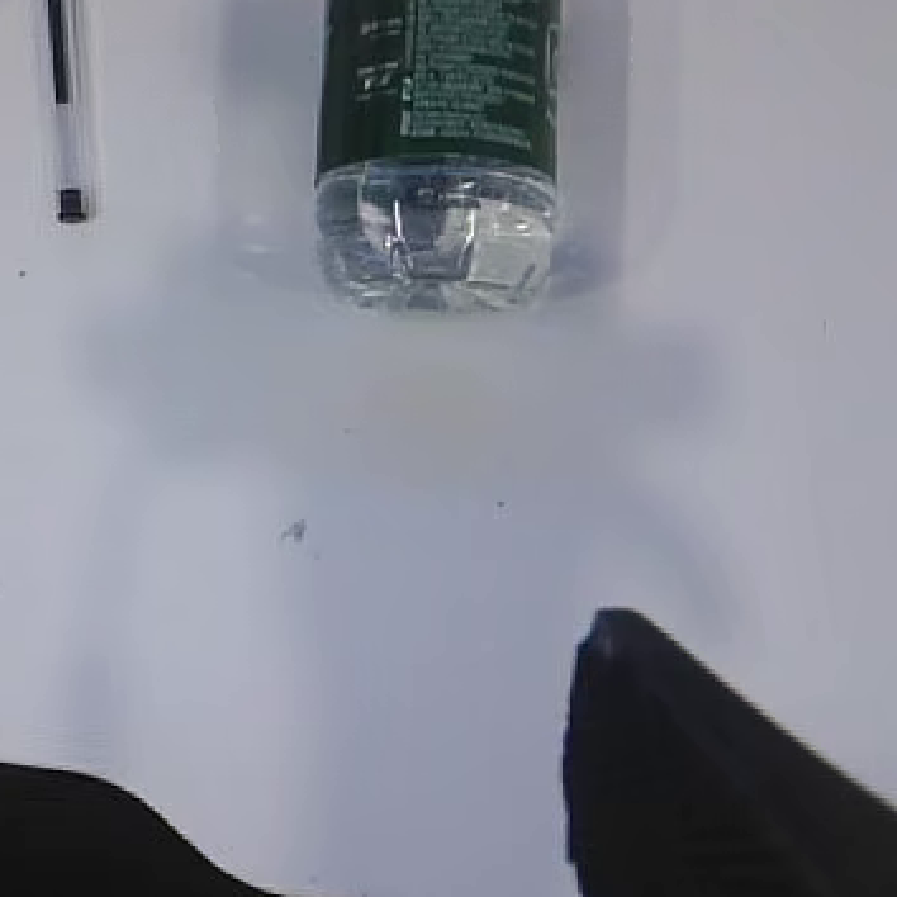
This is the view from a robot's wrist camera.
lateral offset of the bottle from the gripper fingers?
right 46 millimeters
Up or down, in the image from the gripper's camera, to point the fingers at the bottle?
up
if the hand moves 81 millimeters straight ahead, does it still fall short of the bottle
yes
